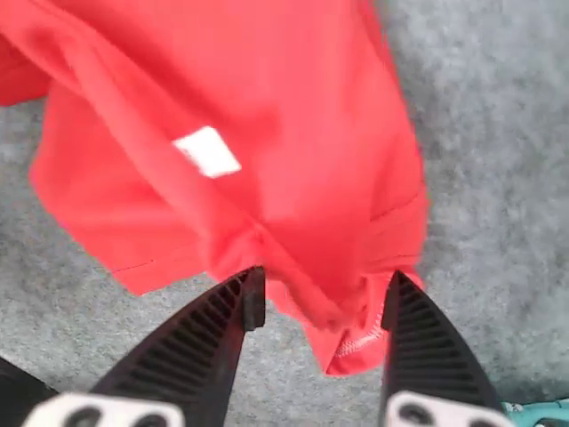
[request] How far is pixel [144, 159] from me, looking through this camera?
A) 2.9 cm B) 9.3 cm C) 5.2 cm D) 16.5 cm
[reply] D
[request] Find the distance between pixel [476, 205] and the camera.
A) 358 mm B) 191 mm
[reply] B
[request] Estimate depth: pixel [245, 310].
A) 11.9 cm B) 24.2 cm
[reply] A
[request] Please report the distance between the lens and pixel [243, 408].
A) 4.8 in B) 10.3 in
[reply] B
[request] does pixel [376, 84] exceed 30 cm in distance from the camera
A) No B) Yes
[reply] A
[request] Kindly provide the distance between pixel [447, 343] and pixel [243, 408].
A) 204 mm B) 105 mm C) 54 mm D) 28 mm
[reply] A
